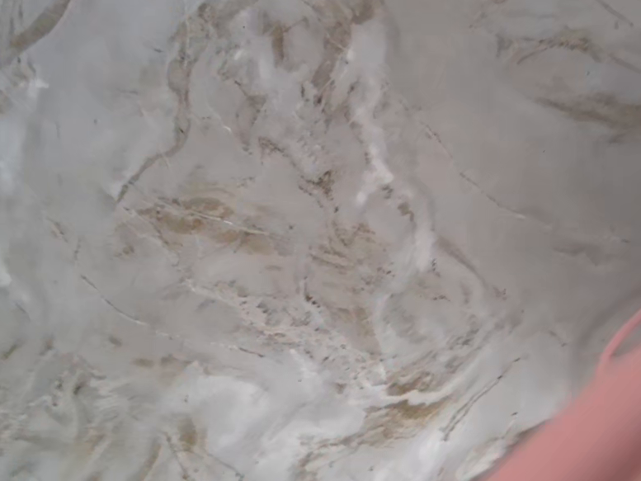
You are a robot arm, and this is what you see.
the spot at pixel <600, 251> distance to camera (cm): 28.7
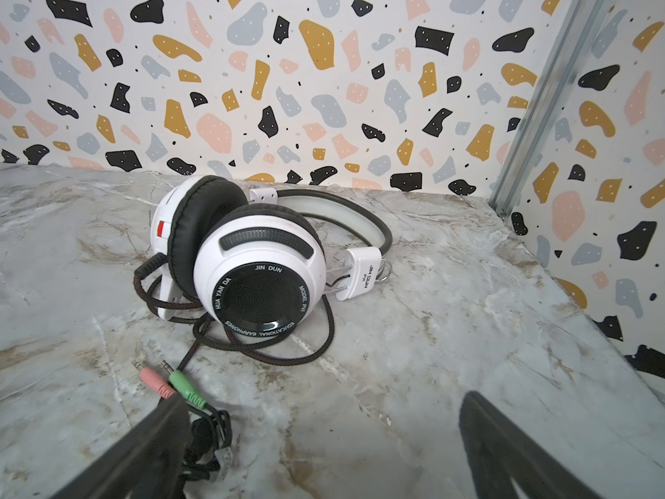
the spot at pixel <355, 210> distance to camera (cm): 34.9
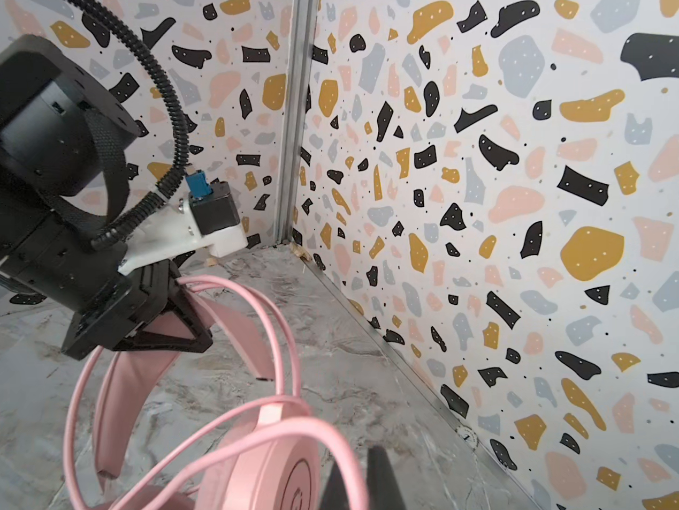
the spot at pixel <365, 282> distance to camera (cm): 71.9
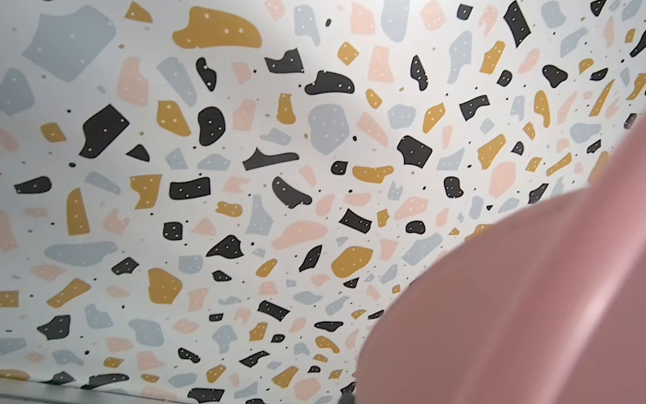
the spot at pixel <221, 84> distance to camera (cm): 41.8
